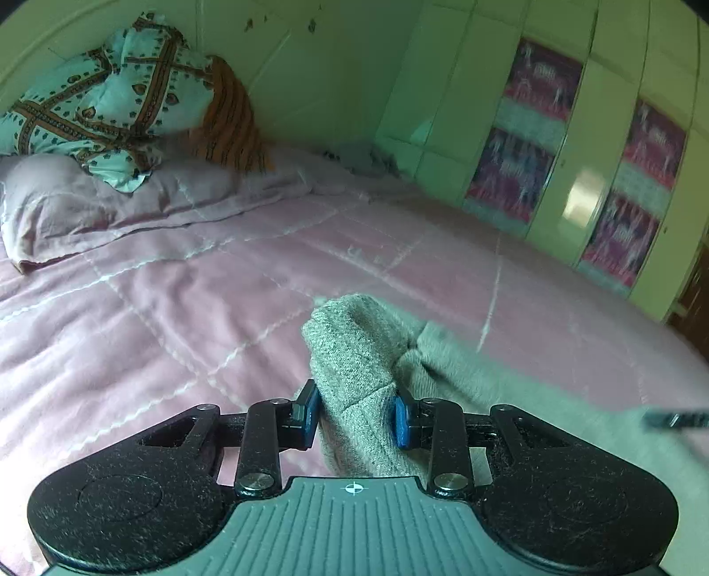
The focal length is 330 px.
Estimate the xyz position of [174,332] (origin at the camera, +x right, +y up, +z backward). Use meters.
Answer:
(-0.121, -0.019, -0.206)

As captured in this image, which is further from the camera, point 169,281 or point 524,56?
point 524,56

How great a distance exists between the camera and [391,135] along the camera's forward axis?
1655 millimetres

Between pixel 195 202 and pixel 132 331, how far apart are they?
0.295 m

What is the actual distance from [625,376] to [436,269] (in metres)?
0.326

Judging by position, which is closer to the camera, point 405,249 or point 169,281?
point 169,281

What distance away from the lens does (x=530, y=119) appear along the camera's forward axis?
1.326 m

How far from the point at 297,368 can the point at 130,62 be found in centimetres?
53.3

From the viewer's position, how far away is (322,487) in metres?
0.061

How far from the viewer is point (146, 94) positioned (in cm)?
34.7

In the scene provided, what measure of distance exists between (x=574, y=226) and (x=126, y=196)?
1.831 metres

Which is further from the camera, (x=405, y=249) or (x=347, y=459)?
(x=405, y=249)

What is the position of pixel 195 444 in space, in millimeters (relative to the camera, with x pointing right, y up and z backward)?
(-39, -35, -72)

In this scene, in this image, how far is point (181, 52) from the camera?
1.348ft

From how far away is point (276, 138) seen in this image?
37.12 inches

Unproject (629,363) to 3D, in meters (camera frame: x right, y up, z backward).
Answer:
(0.441, -0.091, -0.385)

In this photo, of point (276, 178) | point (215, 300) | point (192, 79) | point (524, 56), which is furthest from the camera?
point (524, 56)

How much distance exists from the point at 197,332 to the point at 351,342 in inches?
4.90

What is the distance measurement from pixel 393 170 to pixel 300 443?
3.984ft

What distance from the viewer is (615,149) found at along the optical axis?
1.168m

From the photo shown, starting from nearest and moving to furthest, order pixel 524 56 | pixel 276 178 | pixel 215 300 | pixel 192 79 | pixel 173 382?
pixel 173 382, pixel 215 300, pixel 192 79, pixel 276 178, pixel 524 56

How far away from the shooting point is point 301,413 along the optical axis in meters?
0.105

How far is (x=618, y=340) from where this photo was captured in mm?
456
